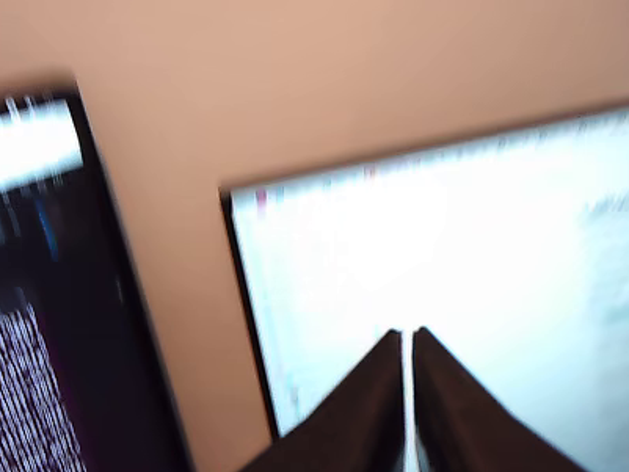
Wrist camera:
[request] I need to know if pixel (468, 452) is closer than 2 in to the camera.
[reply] no
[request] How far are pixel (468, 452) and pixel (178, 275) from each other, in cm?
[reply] around 40.8 cm
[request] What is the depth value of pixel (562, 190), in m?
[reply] around 0.419 m
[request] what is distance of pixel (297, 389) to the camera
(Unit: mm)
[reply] around 419 mm
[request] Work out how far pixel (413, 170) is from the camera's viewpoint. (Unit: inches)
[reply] around 15.7 in
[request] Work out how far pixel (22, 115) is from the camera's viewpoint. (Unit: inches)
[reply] around 15.2 in
